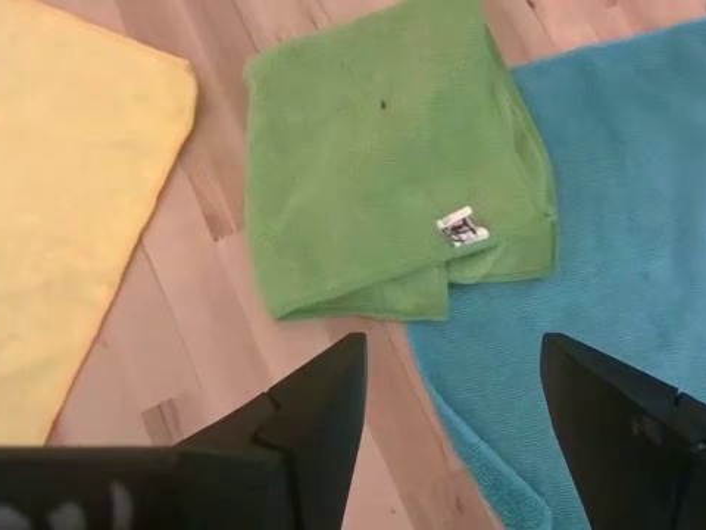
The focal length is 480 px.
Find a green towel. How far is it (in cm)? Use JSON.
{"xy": [377, 162], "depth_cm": 28.0}
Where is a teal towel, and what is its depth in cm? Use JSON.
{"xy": [674, 221], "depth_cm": 29.3}
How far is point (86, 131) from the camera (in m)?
0.320
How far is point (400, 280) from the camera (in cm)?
27.7
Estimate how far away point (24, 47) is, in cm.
32.9
